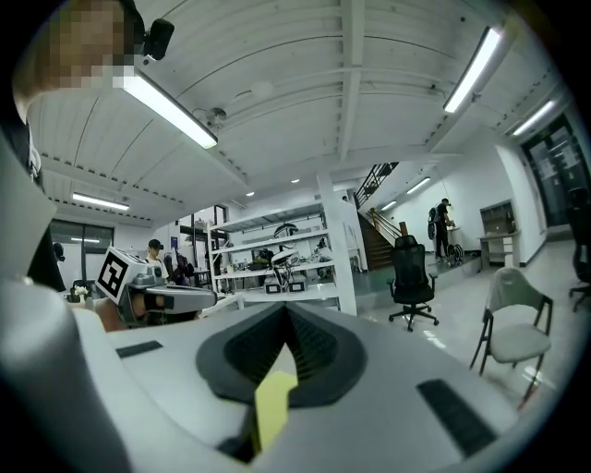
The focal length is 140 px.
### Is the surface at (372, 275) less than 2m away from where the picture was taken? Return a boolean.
false

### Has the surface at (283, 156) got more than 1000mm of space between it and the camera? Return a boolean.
true

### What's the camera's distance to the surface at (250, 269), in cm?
I'd estimate 231.7cm.

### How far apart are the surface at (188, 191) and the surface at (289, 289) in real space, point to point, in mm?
2893mm or so.

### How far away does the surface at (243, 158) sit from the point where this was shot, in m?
The surface at (243, 158) sits about 2.120m away.

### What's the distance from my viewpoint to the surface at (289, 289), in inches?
I'd estimate 78.8in.

